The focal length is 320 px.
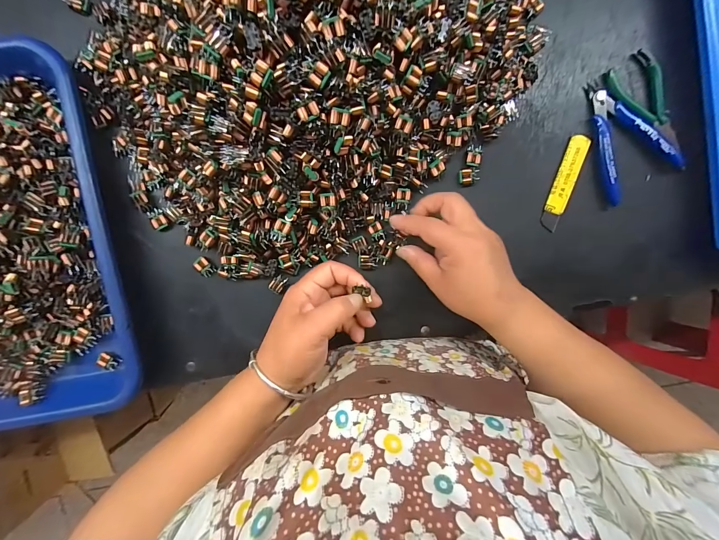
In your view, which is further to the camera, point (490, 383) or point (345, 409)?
point (490, 383)

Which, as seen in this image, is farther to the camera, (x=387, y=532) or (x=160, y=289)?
(x=160, y=289)

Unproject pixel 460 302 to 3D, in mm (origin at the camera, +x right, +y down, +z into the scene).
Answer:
(88, 28, 280)

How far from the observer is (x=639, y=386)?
274 millimetres

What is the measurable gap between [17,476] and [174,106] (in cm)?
80.0

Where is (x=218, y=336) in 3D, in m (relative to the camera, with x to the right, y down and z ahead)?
(-0.148, 0.070, 0.336)

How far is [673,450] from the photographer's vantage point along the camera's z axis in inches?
9.57

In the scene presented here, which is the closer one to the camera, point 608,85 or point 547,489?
point 547,489

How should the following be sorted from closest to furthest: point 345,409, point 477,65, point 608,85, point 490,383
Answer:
1. point 345,409
2. point 490,383
3. point 477,65
4. point 608,85

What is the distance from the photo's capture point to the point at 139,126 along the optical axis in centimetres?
29.1

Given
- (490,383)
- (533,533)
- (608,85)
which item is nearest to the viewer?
(533,533)

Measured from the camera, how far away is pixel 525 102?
0.327 meters

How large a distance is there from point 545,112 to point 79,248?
0.473 meters

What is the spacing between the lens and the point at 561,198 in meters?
0.333

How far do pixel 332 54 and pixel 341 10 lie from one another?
34mm

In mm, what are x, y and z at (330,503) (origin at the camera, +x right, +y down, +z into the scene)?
(-15, 125, 172)

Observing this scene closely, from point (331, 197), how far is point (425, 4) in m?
0.161

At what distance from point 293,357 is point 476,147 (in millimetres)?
265

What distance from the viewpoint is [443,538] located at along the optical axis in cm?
15.1

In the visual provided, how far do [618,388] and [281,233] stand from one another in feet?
1.041

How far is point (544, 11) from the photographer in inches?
12.69

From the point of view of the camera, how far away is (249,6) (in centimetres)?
21.7

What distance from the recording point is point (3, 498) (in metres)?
0.552
